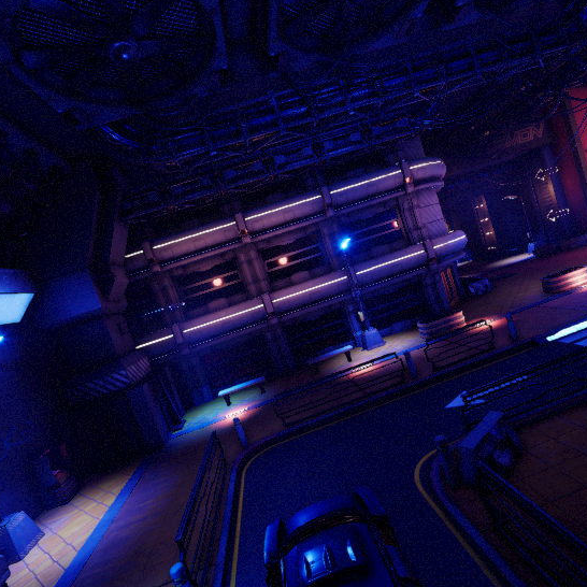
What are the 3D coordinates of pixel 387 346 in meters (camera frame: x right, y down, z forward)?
(5.10, 2.88, 18.40)

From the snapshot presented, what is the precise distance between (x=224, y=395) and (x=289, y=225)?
32.0 ft

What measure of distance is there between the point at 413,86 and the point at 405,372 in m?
10.7

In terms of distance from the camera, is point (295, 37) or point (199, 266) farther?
point (199, 266)

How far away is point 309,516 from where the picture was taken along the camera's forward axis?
5.70 metres

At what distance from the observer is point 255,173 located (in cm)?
1663

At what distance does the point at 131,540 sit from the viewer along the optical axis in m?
8.73

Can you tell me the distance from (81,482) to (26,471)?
7.36 feet

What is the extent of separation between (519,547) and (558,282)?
16878 millimetres

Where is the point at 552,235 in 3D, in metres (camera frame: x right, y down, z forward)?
(24.27, -5.37, 32.02)

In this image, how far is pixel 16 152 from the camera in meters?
12.1

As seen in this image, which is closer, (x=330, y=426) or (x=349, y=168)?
(x=330, y=426)

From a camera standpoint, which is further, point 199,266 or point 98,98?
point 199,266

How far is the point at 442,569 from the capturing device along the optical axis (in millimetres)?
5434

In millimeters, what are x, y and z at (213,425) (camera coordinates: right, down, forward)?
(-3561, 5893, 15265)

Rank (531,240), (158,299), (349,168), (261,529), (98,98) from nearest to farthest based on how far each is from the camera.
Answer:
(261,529)
(98,98)
(158,299)
(349,168)
(531,240)

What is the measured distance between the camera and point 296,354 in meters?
20.4

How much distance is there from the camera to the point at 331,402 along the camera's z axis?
43.7 feet

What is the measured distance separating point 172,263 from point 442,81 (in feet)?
48.2

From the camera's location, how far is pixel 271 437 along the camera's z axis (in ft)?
39.5

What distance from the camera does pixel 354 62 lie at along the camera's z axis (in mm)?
11591

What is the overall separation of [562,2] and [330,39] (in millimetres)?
12279

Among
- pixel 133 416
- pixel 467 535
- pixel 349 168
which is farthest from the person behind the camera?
pixel 349 168
